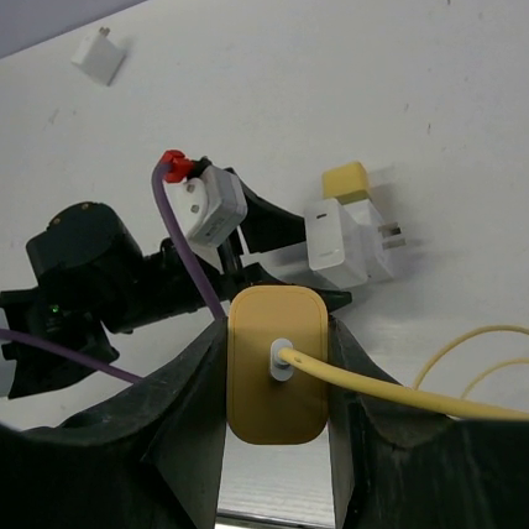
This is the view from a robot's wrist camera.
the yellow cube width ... 42 mm
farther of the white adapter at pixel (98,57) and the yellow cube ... The white adapter
